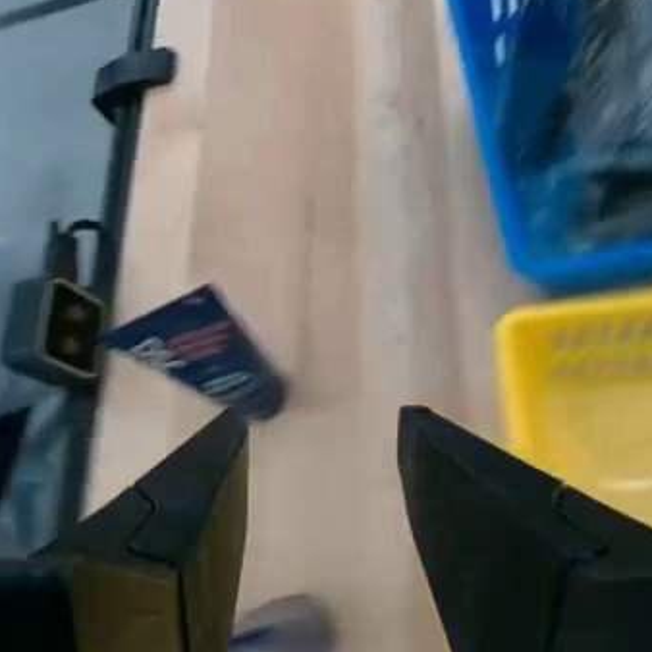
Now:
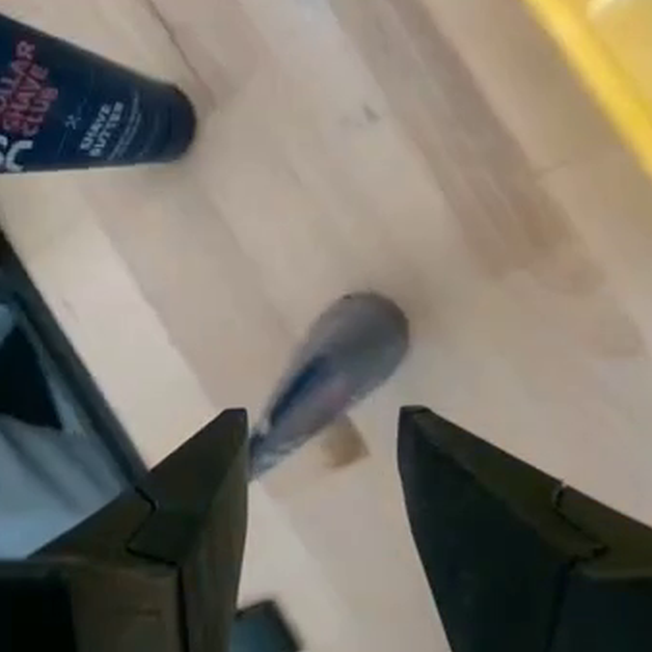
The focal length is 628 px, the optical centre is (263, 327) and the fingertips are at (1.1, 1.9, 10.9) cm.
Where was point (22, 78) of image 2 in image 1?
[208, 334]
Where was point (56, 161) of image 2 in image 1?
[187, 381]
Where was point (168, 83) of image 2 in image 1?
[283, 375]
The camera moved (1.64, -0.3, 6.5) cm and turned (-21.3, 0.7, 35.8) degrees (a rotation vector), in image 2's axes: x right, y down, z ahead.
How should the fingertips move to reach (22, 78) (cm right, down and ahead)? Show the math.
Same point in image 1: (208, 334)
Lens distortion: small
With the camera's turn undone = (208, 334) rotated by (21.3, -0.7, -35.8) degrees = (139, 143)
Shift in x = 139 - 22 = 117 px
Pixels from centre = 139 - 263 = -124 px
Depth = (focal length × move right - pixels from centre × move ahead) / shift = (628 × 1.64 - (-124) × 6.5) / 117 = (1029.92 - (-806)) / 117 = 1835.92 / 117 = 15.7 cm
Right of the camera = (x - centre x) × depth / focal length = (22 - 263) × 15.7 / 628 = -6.0 cm
Down from the camera = (y - centre y) × depth / focal length = (78 - 327) × 15.7 / 628 = -6.2 cm
From the fingertips = (right, down, depth) - fingertips = (-6.0, -6.2, 15.7) - (1.1, 1.9, 10.9) = (-7.1, -8.1, 4.8) cm
If I closed now, would that point be between the fingertips? no
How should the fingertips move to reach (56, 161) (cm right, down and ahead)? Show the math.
Same point in image 1: (187, 381)
Lens distortion: small
With the camera's turn undone = (187, 381) rotated by (21.3, -0.7, -35.8) degrees = (152, 197)
Shift in x = 152 - 56 = 96 px
Pixels from centre = 152 - 263 = -111 px
Depth = (focal length × move right - pixels from centre × move ahead) / shift = (628 × 1.64 - (-111) × 6.5) / 96 = (1029.92 - (-721.5)) / 96 = 1751.42 / 96 = 18.2 cm
Right of the camera = (x - centre x) × depth / focal length = (56 - 263) × 18.2 / 628 = -6.0 cm
Down from the camera = (y - centre y) × depth / focal length = (161 - 327) × 18.2 / 628 = -4.8 cm
From the fingertips = (right, down, depth) - fingertips = (-6.0, -4.8, 18.2) - (1.1, 1.9, 10.9) = (-7.1, -6.7, 7.3) cm
If I closed now, would that point be between the fingertips? no
